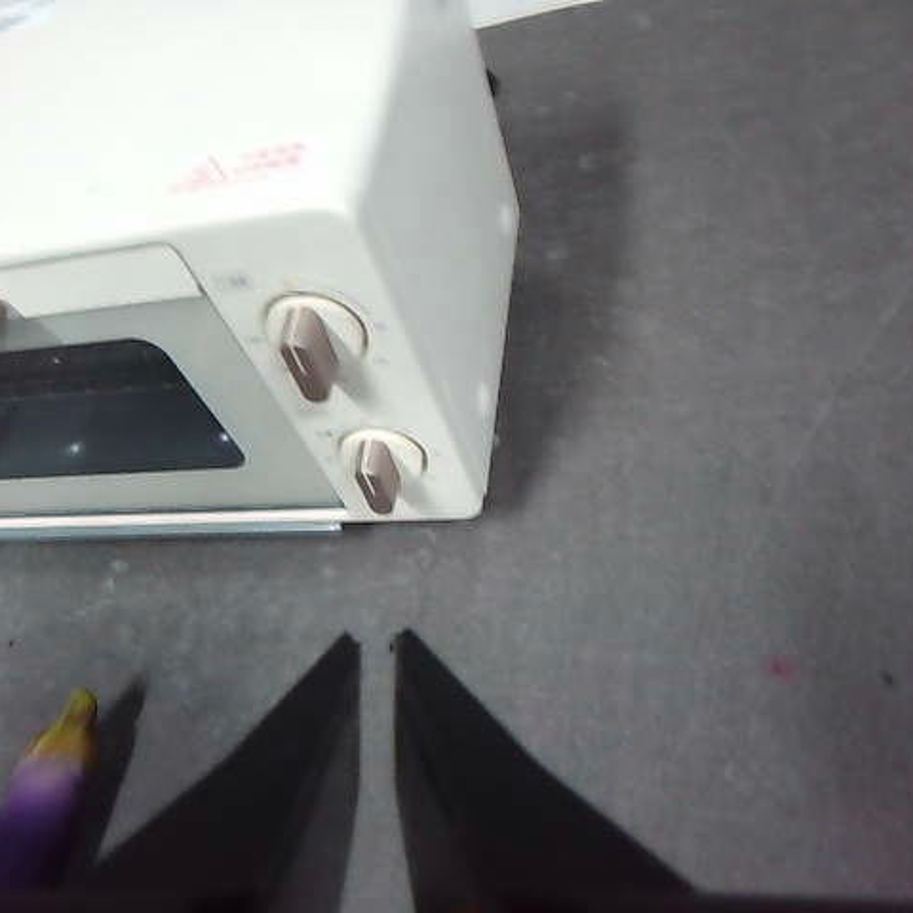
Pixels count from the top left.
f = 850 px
Input: Estimate the sideways and vertical offset of the purple eggplant from the gripper's line of sight. A rough figure will do.
Output: 14 cm left / 20 cm down
Input: Along the approach direction, how far is the purple eggplant past the fingertips? A rough figure will do.
Output: 16 cm
